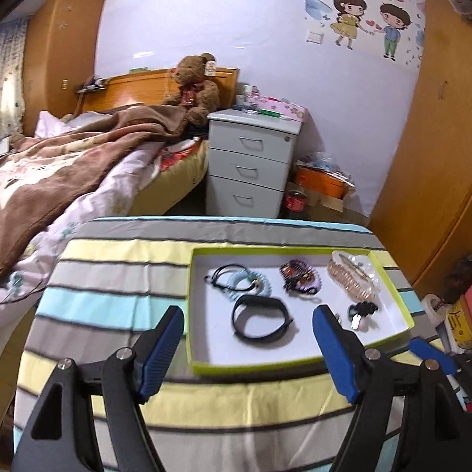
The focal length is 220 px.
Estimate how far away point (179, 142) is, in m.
0.922
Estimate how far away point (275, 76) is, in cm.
102.7
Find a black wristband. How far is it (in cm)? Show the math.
Pixel: (249, 300)
Edge pixels: (231, 316), (290, 324)
Apparent span = √((290 - 231)² + (324 - 316)²) = 60 px
Real span ≈ 6.6 cm
Distance from the camera = focal length · real span / apparent span = 220 · 6.6 / 60 = 24.2 cm
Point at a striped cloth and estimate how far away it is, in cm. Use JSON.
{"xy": [120, 272], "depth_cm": 26.3}
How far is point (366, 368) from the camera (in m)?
0.067
